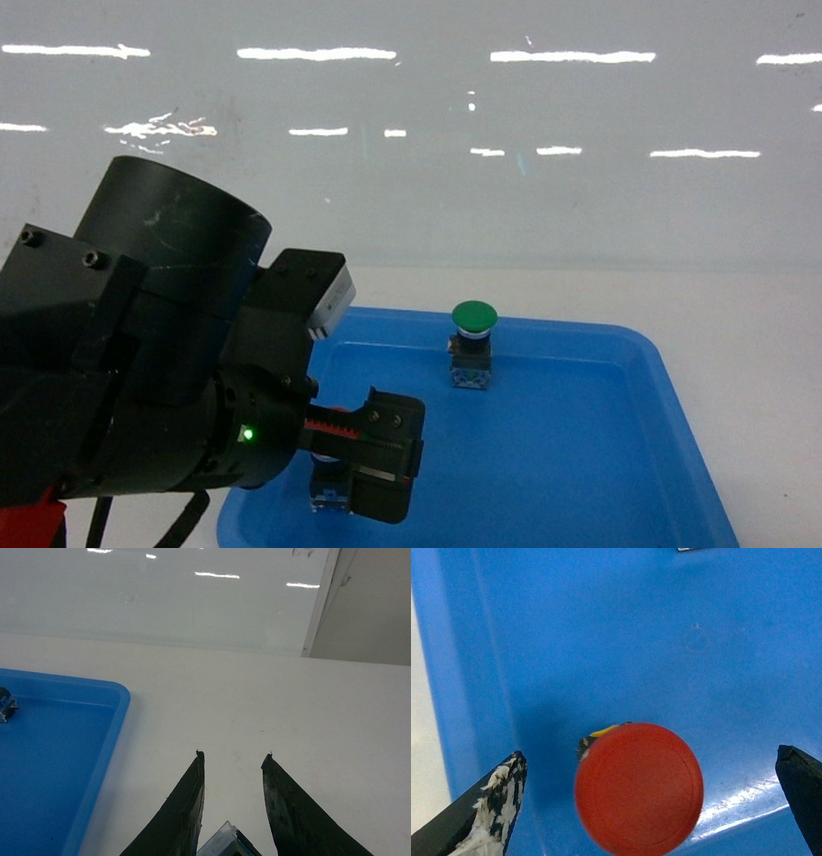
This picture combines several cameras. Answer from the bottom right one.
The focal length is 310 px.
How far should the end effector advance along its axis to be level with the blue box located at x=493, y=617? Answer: 3 inches
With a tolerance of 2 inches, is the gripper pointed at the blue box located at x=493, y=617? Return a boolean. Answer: False
